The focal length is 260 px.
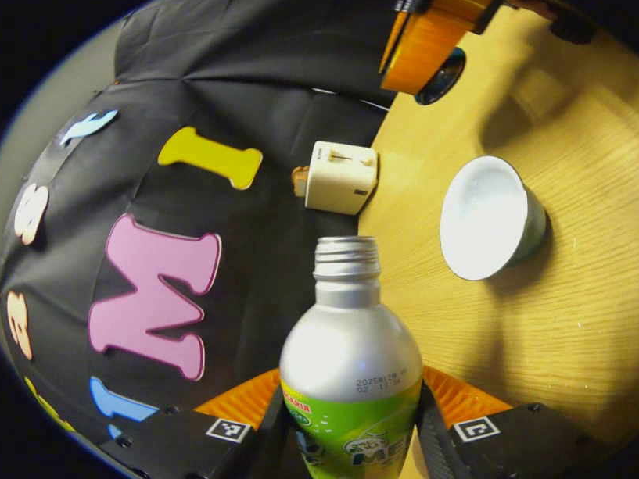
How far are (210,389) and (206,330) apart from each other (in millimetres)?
143

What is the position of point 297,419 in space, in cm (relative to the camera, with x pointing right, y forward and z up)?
(-1.4, 8.4, -8.8)

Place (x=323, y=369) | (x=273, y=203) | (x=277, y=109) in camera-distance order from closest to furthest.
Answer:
(x=323, y=369) < (x=273, y=203) < (x=277, y=109)

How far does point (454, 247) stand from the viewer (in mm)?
156

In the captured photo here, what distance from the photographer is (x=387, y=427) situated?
71 mm

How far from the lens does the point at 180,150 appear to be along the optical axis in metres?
0.59

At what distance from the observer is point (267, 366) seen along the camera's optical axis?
0.45 m

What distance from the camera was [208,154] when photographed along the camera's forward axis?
625 millimetres

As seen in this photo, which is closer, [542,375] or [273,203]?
[542,375]

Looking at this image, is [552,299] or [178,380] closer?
[552,299]

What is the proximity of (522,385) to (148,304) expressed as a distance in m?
0.58

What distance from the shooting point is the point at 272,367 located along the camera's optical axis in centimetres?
45.7

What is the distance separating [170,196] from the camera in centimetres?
53.7

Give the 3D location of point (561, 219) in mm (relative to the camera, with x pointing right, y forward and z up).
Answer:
(141, 98, 17)

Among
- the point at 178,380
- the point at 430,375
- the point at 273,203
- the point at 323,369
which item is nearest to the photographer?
the point at 323,369

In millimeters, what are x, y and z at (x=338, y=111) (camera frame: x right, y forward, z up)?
(49, 804, 527)

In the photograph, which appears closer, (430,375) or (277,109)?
(430,375)

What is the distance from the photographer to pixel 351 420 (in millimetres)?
71

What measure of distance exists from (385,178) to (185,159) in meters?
0.53

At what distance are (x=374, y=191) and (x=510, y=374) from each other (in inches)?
21.83

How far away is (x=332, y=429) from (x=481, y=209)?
171mm

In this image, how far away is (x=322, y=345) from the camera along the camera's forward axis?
8.4 centimetres

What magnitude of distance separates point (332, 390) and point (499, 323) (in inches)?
5.82
